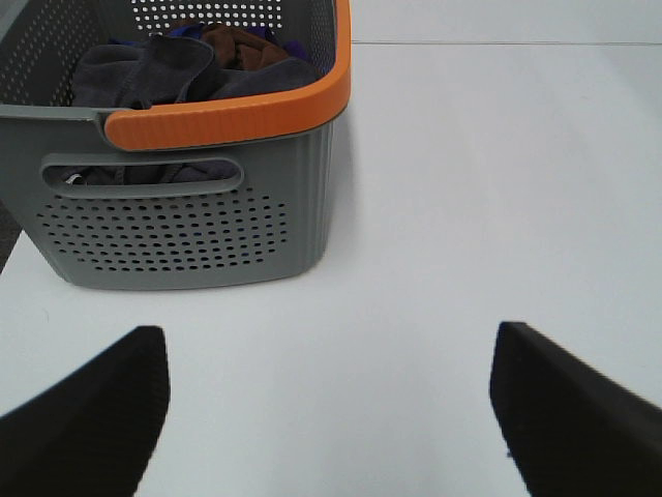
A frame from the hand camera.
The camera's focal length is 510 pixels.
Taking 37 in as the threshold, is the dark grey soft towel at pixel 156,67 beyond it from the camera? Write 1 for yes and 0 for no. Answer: 0
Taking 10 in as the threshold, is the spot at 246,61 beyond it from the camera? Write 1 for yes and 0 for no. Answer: 1
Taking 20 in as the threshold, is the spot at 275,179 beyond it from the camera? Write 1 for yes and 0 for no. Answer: 0
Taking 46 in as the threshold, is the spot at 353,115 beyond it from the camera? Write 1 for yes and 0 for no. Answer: 0
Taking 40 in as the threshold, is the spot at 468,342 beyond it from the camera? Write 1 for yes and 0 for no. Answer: 0
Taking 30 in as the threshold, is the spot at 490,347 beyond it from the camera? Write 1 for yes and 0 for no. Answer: 0
